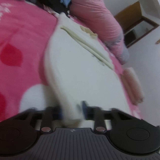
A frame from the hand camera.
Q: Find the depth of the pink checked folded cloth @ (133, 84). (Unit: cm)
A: 59.8 centimetres
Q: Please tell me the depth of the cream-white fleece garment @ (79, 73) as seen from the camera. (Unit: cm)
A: 22.6 centimetres
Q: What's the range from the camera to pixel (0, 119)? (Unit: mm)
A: 71 millimetres
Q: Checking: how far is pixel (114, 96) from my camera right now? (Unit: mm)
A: 328 millimetres
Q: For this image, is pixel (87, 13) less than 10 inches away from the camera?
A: no
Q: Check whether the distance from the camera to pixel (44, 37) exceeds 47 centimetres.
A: no
